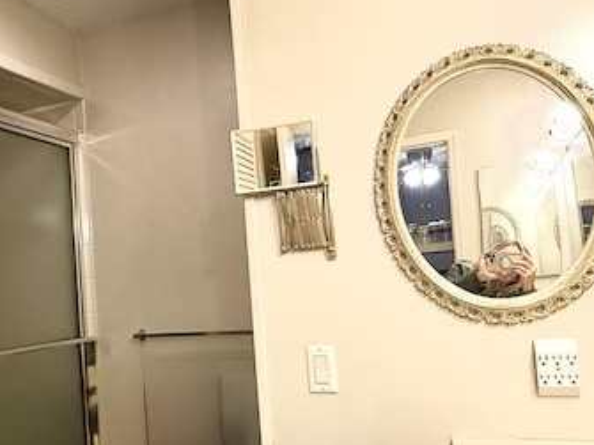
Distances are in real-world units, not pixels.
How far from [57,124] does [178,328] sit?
3.34 ft

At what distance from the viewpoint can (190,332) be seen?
2.19 metres

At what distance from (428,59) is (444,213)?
35 centimetres

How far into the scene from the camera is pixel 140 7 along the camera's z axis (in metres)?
2.27

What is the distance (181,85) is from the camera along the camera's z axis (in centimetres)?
228

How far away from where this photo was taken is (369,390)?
1334mm

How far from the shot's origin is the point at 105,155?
2.37 meters

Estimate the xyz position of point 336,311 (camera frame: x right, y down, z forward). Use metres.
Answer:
(0.09, 0.21, 1.37)

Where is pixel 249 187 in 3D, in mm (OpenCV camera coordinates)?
(-121, -85, 1414)

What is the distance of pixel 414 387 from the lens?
1305 millimetres

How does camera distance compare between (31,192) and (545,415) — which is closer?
(545,415)

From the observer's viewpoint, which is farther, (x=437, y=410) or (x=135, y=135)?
(x=135, y=135)

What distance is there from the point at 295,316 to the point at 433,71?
0.65 meters

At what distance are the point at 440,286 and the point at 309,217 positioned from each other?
1.12 ft

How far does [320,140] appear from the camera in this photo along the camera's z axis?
1403 mm

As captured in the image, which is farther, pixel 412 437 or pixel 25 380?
pixel 25 380

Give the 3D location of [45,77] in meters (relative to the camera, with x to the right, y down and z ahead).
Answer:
(-0.97, -0.56, 2.17)

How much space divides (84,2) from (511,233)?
177 cm

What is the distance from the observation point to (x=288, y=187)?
1.39 m

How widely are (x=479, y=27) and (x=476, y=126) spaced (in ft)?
0.71

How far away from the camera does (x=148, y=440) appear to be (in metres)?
2.23
